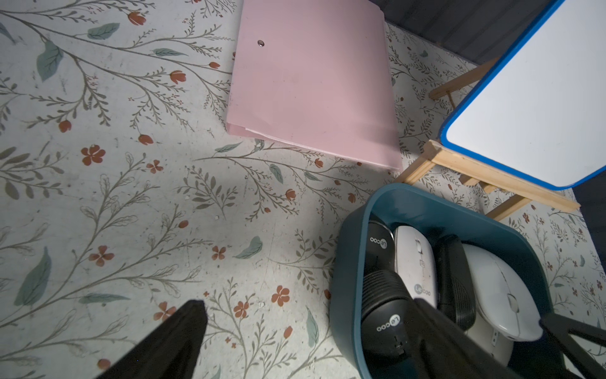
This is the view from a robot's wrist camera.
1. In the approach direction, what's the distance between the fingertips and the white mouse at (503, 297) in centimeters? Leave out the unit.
7.6
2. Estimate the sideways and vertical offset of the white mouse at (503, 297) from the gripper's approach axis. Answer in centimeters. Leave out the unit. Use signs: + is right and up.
[19.5, -9.2]
